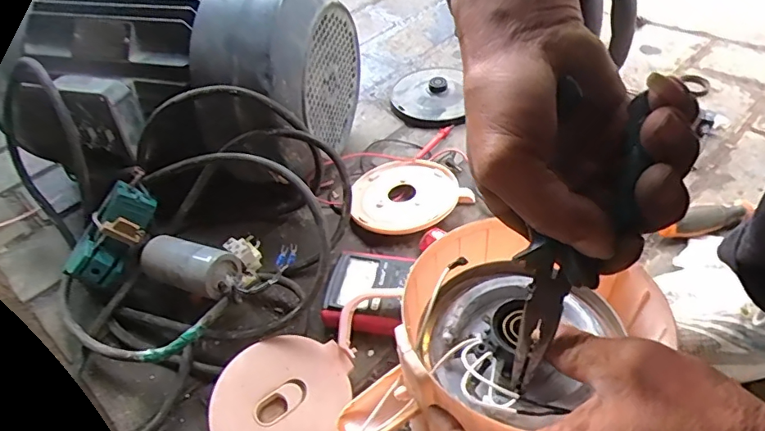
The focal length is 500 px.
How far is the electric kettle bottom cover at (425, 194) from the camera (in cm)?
64.0
